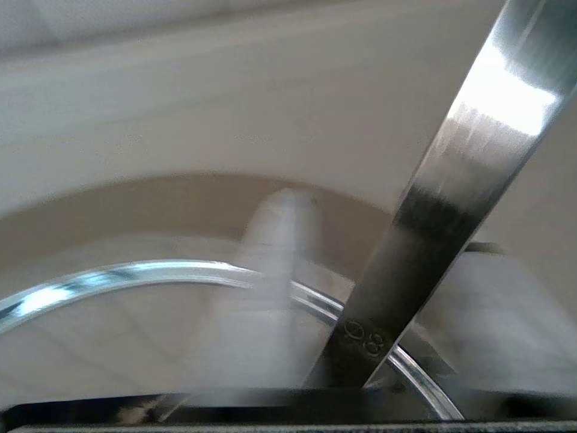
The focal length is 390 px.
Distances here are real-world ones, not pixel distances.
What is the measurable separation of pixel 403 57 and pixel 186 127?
115 millimetres

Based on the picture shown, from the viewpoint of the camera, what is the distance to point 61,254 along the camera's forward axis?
0.464 ft

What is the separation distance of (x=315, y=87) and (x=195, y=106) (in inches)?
2.22

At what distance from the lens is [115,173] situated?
162mm

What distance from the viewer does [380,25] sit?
186mm

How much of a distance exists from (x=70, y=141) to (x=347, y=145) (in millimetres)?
117

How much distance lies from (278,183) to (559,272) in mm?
120

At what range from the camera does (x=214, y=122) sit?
175 mm

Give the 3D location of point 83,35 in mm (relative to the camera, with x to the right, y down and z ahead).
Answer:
(-90, -80, 180)

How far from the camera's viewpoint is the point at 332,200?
6.08 inches

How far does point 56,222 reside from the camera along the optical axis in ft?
0.49

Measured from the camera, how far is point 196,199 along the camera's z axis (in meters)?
0.15

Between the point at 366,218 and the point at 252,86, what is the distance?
0.09m

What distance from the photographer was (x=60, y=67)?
161mm

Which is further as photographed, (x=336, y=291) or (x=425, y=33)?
(x=425, y=33)

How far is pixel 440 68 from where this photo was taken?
194mm

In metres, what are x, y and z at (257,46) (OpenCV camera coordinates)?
(-0.014, -0.077, 0.176)

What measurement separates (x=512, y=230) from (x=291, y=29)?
0.13m

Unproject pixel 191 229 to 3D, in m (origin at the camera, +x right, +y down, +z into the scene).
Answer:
(-0.035, 0.005, 0.145)
